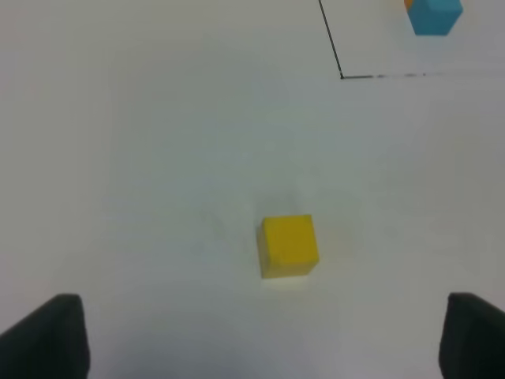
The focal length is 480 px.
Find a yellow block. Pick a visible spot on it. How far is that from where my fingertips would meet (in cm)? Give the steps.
Where the fingertips would meet: at (269, 309), depth ≈ 12.4 cm
Yellow block: at (288, 245), depth ≈ 36.7 cm
Forward = object depth - fingertip depth = 36.7 - 12.4 = 24.3 cm
Right of the fingertips ≈ 2.1 cm
Down from the fingertips ≈ 1.1 cm
Straight-line distance = sqrt(forward^2 + right^2 + down^2) = sqrt(24.3^2 + 2.1^2 + 1.1^2) = 24.4 cm
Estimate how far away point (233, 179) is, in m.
0.43
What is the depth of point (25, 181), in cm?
40.6
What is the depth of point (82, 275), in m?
0.38
